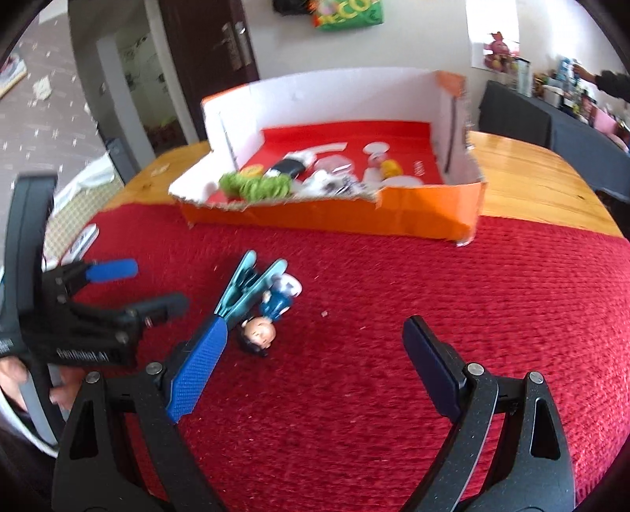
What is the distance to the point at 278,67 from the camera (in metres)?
1.038

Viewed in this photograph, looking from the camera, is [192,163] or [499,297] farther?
[192,163]

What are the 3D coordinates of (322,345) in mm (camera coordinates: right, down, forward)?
(4, 52, 134)

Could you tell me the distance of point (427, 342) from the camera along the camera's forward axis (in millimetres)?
84

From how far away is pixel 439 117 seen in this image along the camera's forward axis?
253mm

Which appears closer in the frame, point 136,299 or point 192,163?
point 136,299

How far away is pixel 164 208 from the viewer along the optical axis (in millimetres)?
290

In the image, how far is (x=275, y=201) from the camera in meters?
0.173

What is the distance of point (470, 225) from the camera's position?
153 millimetres

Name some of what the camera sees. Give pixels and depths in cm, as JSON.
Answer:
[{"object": "teal clip", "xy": [246, 290], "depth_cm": 15.7}]

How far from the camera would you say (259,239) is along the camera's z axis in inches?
7.97

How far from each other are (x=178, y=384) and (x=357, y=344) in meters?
0.098

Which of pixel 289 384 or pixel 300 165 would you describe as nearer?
pixel 289 384

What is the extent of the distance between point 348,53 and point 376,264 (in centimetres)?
129.3

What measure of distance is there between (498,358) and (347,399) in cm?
9.2

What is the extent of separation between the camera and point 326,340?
13.5 centimetres

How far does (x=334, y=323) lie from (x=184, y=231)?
19.2cm

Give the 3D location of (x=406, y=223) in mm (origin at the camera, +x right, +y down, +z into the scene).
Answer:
(67, -24, 167)
